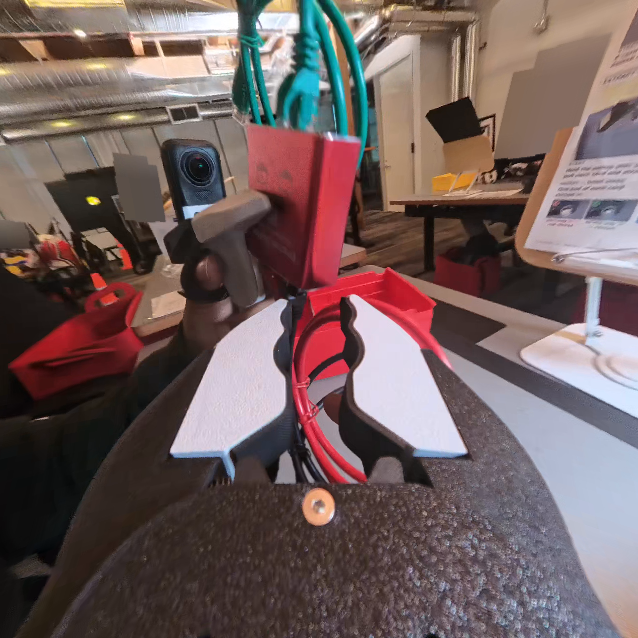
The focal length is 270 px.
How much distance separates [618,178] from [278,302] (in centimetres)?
43.4

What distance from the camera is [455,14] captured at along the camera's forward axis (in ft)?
11.569

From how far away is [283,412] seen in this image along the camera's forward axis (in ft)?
0.234

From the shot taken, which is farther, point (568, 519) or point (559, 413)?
point (559, 413)

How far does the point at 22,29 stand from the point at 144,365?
3997 millimetres

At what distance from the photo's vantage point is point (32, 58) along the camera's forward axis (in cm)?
368.4

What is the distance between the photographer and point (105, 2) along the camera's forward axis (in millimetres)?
2230

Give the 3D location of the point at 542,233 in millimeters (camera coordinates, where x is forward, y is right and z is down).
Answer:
(370, 309, -119)

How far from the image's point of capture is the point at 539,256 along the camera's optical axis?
1.235ft

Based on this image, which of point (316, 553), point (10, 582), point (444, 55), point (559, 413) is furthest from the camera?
point (444, 55)

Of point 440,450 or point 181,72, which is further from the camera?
point 181,72

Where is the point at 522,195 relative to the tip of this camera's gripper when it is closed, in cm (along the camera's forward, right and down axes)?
(130.3, 110.1, -66.1)

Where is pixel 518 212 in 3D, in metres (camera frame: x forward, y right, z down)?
(1.482, 1.105, -0.588)

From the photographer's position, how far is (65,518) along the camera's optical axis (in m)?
0.275

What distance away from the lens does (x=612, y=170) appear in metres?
0.311

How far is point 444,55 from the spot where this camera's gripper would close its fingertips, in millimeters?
6064

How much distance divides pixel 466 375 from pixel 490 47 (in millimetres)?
5559

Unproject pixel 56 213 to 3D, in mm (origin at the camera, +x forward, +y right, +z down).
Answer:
(4844, -4741, -1903)

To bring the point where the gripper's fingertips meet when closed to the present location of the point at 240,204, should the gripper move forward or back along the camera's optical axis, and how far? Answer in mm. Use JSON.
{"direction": "back", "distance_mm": 21}

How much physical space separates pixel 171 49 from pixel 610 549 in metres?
6.428

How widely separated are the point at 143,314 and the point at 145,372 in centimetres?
61.6

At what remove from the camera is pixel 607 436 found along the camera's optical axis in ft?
0.979

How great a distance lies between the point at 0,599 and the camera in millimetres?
226

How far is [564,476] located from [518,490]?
326 mm

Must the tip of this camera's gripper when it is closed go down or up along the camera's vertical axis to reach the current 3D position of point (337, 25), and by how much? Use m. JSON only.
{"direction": "up", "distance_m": 0.111}

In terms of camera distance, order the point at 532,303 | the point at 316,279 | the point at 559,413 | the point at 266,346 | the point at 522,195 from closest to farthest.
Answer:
the point at 266,346 → the point at 316,279 → the point at 559,413 → the point at 522,195 → the point at 532,303

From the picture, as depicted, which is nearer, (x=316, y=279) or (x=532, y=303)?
(x=316, y=279)
